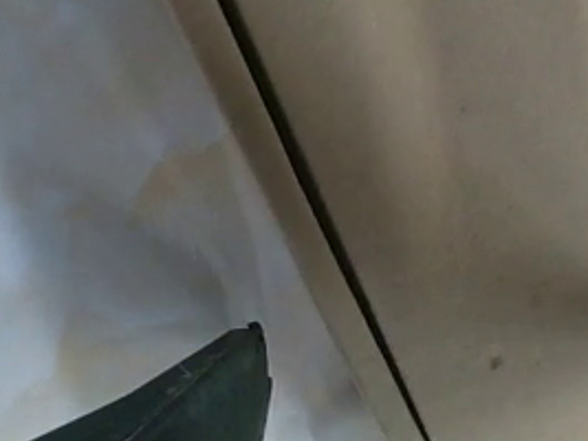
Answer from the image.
[request] Measure the straight-line distance from the surface at (289,342) to the surface at (115,168). Answer in a sentence.
[reply] distance from the surface at (289,342) to the surface at (115,168) is roughly 4.7 cm
[request] The surface at (23,98): less than 9 cm from camera?
[reply] No
[request] Where along the depth axis is the surface at (20,283), counting from the camera? Answer in a sentence.
[reply] The camera sees the surface at (20,283) at a depth of 14.3 cm.
[request] In this image, is the surface at (265,42) over 5 cm away from the camera?
[reply] Yes
[request] Tell me: the surface at (393,307) or the surface at (289,342), which is nearer the camera? Answer in a sentence.
[reply] Of the surface at (393,307) and the surface at (289,342), nearest the camera position is the surface at (393,307).
[request] is the surface at (172,54) further away than 7 cm from cam
[reply] Yes
[request] Please report the distance between the lens and the surface at (115,168). Answer in a sentence.
[reply] The range from the camera to the surface at (115,168) is 14.0 cm.
[request] How far is the surface at (265,42) from the surface at (20,283)? Answer in a sentence.
[reply] From the surface at (265,42) to the surface at (20,283) it is 6.3 cm.
